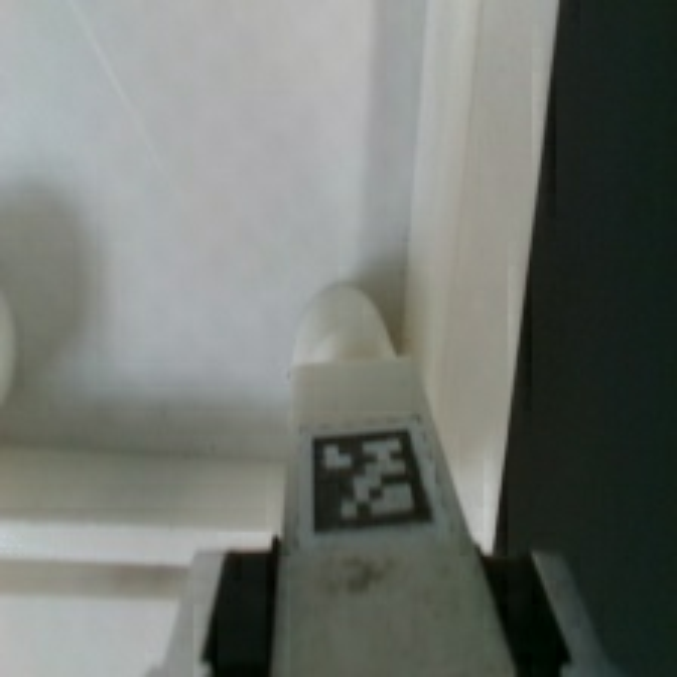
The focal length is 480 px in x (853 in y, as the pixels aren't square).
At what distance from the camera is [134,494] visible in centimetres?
13.4

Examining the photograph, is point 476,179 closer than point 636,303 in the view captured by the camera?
Yes

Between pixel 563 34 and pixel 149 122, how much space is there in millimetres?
125

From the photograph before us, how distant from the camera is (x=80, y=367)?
0.465ft

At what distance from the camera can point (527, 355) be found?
0.165 metres

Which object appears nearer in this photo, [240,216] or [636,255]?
[240,216]

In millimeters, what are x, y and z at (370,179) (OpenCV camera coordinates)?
(8, -26, 145)

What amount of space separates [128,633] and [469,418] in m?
0.102

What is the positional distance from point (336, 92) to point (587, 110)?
0.081 meters

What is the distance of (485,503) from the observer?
0.459 feet

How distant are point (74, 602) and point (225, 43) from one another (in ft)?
0.315

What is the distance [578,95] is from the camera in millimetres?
152

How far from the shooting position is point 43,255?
0.446ft

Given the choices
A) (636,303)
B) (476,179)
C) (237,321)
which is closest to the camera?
(476,179)

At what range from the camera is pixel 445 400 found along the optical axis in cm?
13.3

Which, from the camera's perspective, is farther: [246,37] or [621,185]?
[621,185]

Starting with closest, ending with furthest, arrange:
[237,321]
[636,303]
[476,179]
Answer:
[476,179] → [237,321] → [636,303]

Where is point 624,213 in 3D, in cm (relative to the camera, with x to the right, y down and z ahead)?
(9.4, -2.3, 16.1)

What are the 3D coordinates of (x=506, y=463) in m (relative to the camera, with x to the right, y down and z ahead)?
(0.058, 0.026, 0.171)

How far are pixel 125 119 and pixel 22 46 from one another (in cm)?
2.7

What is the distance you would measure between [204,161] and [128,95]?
0.072 feet

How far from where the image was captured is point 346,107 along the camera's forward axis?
0.462 feet

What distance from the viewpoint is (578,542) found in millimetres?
181
